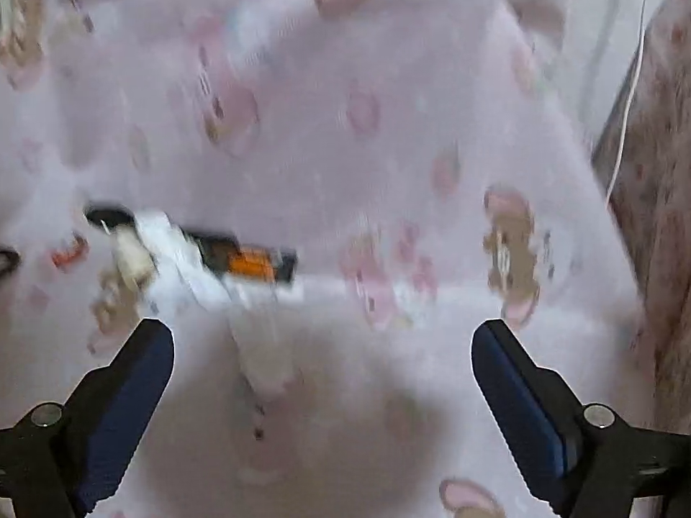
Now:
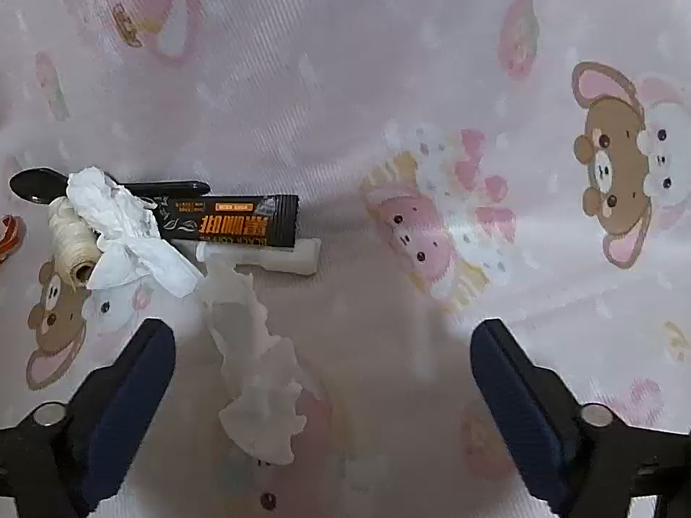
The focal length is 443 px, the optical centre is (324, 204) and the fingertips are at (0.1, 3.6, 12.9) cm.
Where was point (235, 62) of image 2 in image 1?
[272, 164]
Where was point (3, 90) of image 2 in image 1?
[91, 138]
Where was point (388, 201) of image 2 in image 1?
[354, 264]
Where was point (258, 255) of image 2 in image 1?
[266, 289]
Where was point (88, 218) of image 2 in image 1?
[150, 247]
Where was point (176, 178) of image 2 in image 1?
[217, 229]
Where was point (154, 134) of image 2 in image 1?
[209, 199]
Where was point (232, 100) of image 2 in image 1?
[265, 186]
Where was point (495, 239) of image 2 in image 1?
[422, 298]
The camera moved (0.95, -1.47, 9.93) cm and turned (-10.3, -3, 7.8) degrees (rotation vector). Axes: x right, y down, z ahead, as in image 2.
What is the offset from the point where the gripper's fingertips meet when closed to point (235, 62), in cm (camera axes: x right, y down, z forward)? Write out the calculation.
Match in image 1: (272, 164)
Lens distortion: too large to triangulate
Depth ≈ 14.3 cm
Right of the camera ≈ -3.0 cm
Down from the camera ≈ -4.8 cm
Offset = (right, down, depth) − fingertips = (-3.0, -4.8, 14.3) − (0.1, 3.6, 12.9) = (-3.1, -8.4, 1.4) cm
Between the fingers? no
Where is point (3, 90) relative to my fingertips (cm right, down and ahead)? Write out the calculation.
Match in image 1: (91, 138)
Lens distortion: too large to triangulate
Depth ≈ 17.9 cm
Right of the camera ≈ -16.6 cm
Down from the camera ≈ -5.9 cm
Offset = (right, down, depth) − fingertips = (-16.6, -5.9, 17.9) − (0.1, 3.6, 12.9) = (-16.7, -9.5, 5.0) cm
Between the fingers? no
